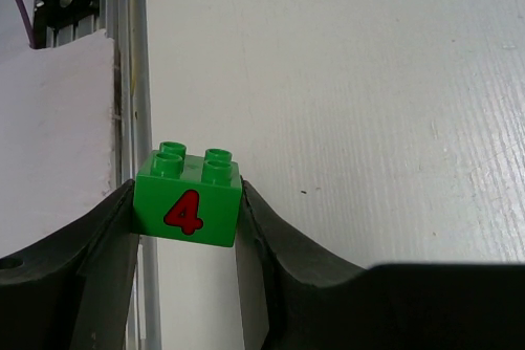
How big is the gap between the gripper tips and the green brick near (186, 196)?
Around 3 cm to the green brick near (186, 196).
